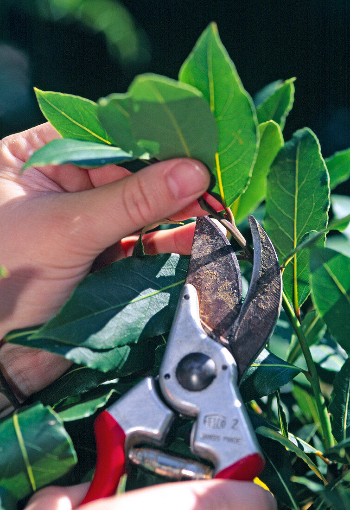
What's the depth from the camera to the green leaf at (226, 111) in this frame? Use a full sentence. Looking through the camera, the green leaf at (226, 111) is about 234 mm away.
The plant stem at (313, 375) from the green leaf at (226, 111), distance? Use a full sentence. distance from the plant stem at (313, 375) to the green leaf at (226, 111) is roughly 130 mm
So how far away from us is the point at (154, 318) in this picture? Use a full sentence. The range from the camera to the point at (154, 318) is 260 mm.
